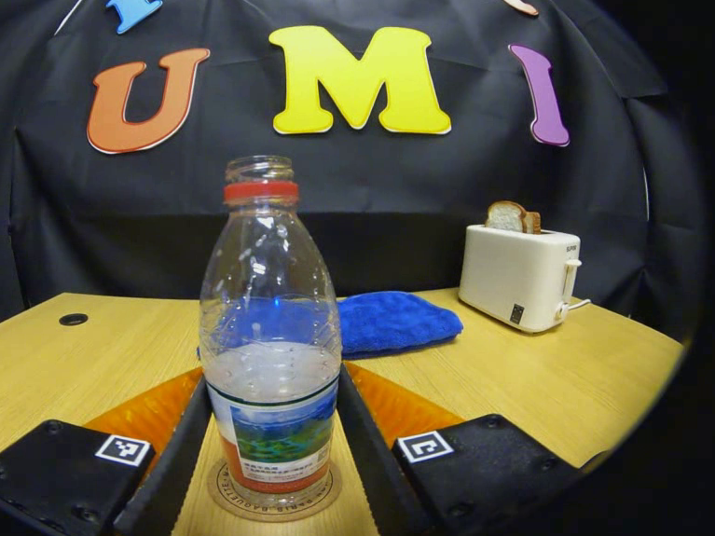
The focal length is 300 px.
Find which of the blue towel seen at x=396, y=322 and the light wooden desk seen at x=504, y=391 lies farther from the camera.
blue towel
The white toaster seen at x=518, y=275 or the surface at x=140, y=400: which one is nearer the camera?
surface at x=140, y=400
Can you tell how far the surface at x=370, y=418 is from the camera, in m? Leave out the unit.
0.096
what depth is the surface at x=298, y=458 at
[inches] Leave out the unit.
4.1
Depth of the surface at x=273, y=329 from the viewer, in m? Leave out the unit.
0.097
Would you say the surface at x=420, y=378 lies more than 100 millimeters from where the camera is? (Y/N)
Y
